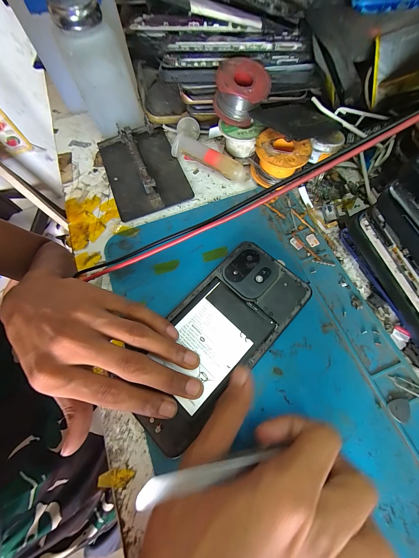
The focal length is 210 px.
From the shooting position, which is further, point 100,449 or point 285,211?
point 100,449

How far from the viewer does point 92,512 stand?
12.09 inches

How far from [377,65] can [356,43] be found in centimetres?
3.1

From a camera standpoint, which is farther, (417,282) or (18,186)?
(18,186)

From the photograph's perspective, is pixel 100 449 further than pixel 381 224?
Yes

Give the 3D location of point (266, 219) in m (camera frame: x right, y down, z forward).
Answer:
(0.056, -0.059, 0.210)

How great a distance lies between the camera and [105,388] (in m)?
0.133

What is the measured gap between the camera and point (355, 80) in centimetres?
19.9

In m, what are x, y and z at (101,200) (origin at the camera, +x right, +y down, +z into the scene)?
(-0.116, -0.084, 0.228)

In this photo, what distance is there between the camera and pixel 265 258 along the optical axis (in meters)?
0.186

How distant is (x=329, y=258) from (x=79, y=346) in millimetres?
211

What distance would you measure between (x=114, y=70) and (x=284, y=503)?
13.71 inches

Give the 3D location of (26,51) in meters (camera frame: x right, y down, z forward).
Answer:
(-0.750, -0.935, 0.876)

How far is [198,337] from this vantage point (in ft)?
0.546

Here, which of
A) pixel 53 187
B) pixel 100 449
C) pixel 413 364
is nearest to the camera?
pixel 413 364

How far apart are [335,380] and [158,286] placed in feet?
0.524

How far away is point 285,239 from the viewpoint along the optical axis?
0.204 meters

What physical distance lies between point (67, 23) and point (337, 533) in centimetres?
39.2

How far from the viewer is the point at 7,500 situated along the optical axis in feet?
0.660

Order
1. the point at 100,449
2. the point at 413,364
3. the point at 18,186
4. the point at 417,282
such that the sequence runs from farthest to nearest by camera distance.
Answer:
1. the point at 18,186
2. the point at 100,449
3. the point at 413,364
4. the point at 417,282

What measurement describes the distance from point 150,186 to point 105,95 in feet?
0.359

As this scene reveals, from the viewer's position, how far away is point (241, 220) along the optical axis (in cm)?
20.9

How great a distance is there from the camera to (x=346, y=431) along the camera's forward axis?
0.149m
